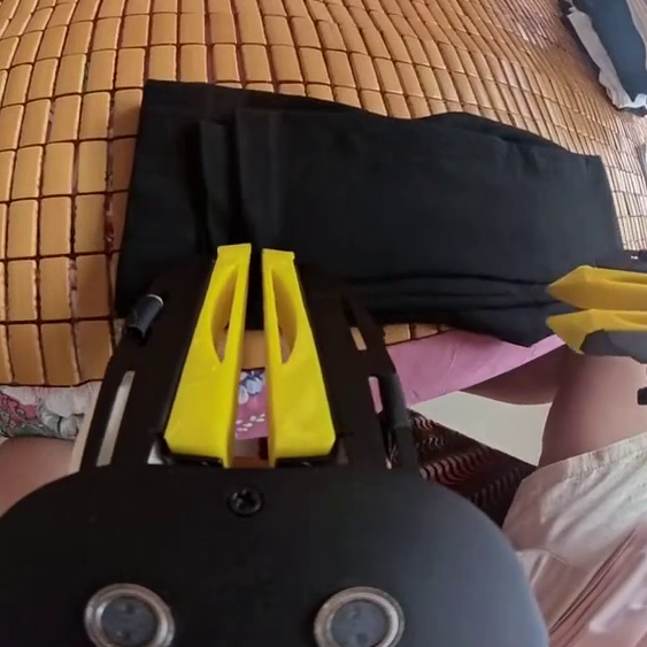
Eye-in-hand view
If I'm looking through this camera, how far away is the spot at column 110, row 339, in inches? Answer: Its depth is about 7.4 in.
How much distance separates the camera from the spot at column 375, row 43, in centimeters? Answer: Its depth is about 26.3 cm.
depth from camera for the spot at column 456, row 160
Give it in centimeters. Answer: The depth is 25.4 cm.
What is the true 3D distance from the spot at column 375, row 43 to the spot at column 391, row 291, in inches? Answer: approx 10.7 in
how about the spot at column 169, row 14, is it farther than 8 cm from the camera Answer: Yes.
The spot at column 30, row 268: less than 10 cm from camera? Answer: No.
